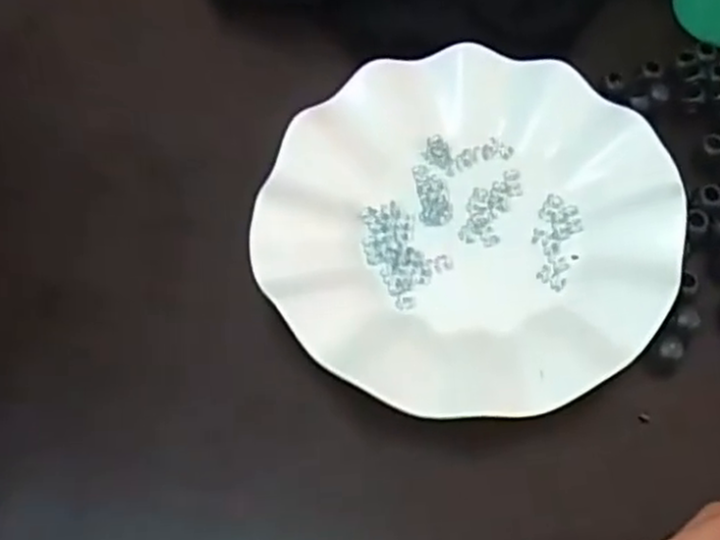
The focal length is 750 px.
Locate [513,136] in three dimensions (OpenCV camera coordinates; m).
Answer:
(0.076, -0.067, 0.366)

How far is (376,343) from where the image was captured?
0.320 m

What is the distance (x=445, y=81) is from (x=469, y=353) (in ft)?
0.471

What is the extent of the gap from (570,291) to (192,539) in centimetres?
18.4

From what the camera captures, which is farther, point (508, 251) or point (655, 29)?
point (655, 29)

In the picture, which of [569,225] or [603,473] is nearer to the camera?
[603,473]

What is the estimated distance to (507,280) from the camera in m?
0.337

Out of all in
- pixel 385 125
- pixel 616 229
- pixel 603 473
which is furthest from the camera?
pixel 385 125

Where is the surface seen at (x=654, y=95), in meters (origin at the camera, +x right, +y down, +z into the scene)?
(0.151, -0.090, 0.368)

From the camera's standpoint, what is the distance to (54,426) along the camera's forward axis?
336 mm

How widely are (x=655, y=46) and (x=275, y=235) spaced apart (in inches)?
8.94

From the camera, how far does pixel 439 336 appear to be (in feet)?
1.065

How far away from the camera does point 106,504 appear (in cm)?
31.8

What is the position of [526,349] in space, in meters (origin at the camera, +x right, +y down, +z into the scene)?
(0.071, 0.034, 0.315)

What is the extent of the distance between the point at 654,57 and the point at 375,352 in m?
0.221

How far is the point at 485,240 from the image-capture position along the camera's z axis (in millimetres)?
347

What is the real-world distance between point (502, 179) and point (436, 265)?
56 millimetres

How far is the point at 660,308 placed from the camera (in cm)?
30.4

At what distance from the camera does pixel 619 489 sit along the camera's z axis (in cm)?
29.7

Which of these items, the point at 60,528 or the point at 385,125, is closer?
the point at 60,528

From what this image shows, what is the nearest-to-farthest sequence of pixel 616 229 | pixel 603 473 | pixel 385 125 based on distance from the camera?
pixel 603 473
pixel 616 229
pixel 385 125

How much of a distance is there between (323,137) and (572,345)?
152mm

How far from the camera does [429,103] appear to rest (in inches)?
14.72
